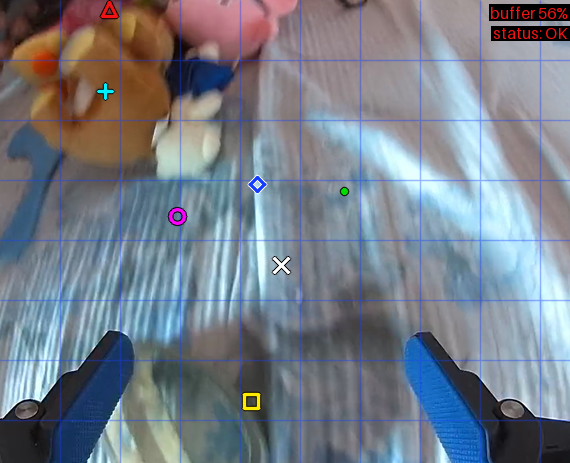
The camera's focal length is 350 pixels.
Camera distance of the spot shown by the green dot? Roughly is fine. Depth: 9 inches.
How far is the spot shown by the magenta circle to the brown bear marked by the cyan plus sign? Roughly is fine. Looks like 4 inches.
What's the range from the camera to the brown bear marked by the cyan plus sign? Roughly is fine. Somewhere near 8 inches.
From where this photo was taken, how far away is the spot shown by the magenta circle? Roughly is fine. It's about 10 inches away.
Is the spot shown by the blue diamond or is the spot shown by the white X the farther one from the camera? The spot shown by the blue diamond is more distant.
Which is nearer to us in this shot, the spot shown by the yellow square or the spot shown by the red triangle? The spot shown by the yellow square, I think.
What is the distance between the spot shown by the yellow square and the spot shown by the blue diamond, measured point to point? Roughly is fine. I'd say 6 inches.
